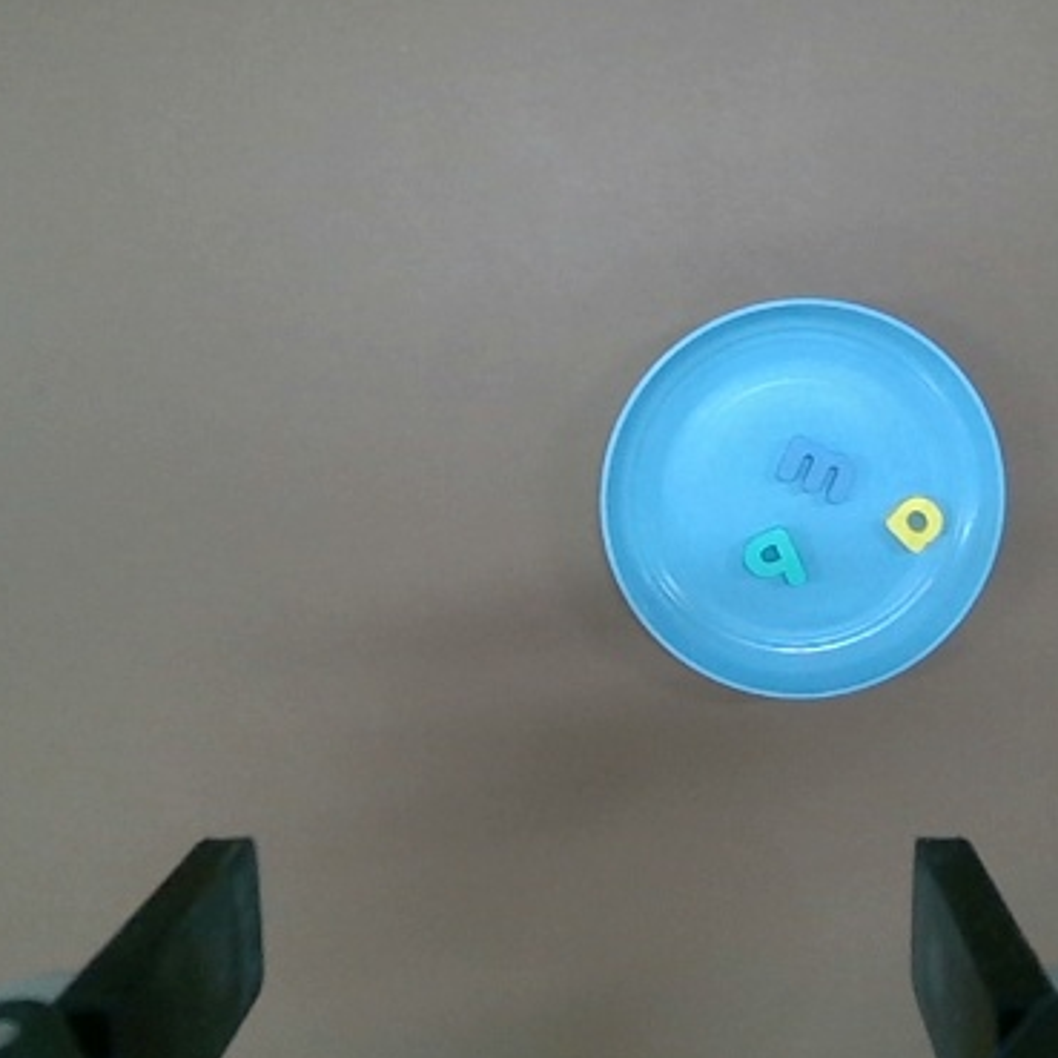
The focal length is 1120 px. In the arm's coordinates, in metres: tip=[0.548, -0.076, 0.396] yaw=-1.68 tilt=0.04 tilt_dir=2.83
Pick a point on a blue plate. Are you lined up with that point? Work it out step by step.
Blue plate: pixel (795, 451)
Spot straight below the gripper: (645, 471)
Offset right in the image ~ 0.075 m
Offset up in the image ~ 0.007 m
Image right, in the arm's axes = (cos(yaw), sin(yaw)) = (cos(-1.68), sin(-1.68)) = (-0.109, -0.994)
Image up, in the arm's axes = (-sin(yaw), cos(yaw)) = (0.994, -0.109)
Move = offset right * image right + offset up * image up = 0.075 * (-0.109, -0.994) + 0.007 * (0.994, -0.109) = (-0.001, -0.075) m
Goal = tip + move = (0.548, -0.076) + (-0.001, -0.075) = (0.547, -0.151) m
Distance to move = sqrt((-0.001)**2 + (-0.075)**2) = 0.075 m
Lined up (within 0.02 m)? 0.075 >= 0.02, so no
